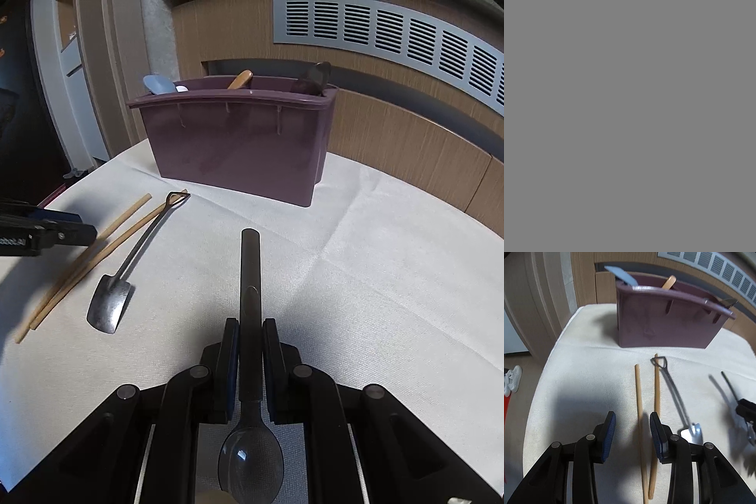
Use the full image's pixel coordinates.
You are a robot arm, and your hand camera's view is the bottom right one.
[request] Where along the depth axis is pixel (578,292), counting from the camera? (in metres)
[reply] 0.238
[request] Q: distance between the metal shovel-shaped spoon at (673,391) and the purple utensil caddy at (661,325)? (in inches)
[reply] 3.6
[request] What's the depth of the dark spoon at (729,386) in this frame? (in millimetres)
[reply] 167
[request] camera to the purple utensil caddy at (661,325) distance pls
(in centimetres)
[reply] 15.1
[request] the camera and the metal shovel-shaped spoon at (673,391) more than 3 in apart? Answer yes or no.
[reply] Yes.
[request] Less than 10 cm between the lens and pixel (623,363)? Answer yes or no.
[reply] No.
